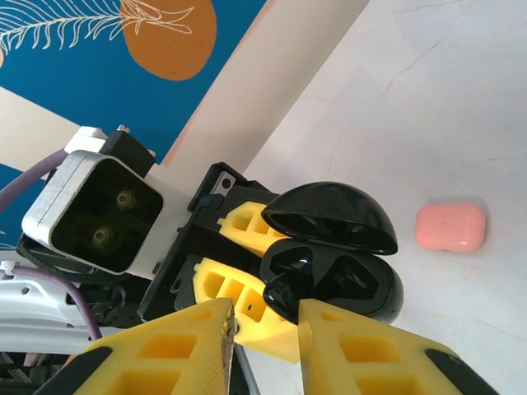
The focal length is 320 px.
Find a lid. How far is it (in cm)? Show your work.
Location: (328, 213)
Endpoints: (272, 201), (392, 225)
Size in the image = √((392 − 272)² + (225 − 201)²) = 122 px
Physical size ≈ 3.9 cm
Depth = focal length × physical size ÷ size in the image = 320 × 3.9 ÷ 122 = 10.2 cm
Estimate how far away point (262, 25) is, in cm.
58.4
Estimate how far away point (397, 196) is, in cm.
36.7
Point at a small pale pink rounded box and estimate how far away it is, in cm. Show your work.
Location: (445, 226)
Endpoints: (450, 204), (450, 250)
Size in the image = 250 − 204 = 46 px
Physical size ≈ 4.4 cm
Depth = focal length × physical size ÷ size in the image = 320 × 4.4 ÷ 46 = 30.6 cm
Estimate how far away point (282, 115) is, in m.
0.689
